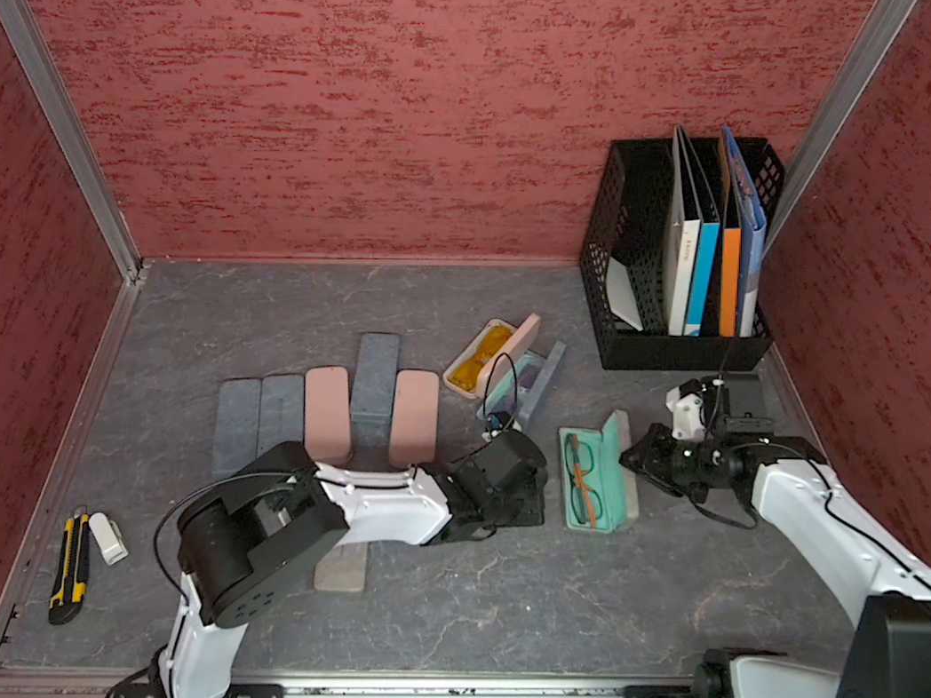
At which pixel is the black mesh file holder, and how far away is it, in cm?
(623, 264), 121.8 cm
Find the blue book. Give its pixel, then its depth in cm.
(751, 239), 86.7 cm
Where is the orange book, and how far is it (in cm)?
(729, 244), 88.7 cm
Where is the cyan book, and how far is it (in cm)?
(703, 295), 96.8 cm
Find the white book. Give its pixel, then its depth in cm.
(681, 246), 90.1 cm
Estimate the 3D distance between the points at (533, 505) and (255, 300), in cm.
63.6
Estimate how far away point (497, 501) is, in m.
0.753
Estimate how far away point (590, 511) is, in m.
0.908
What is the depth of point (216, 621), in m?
0.483
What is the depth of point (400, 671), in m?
0.795
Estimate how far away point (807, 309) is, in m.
1.079
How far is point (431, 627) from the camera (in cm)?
82.5
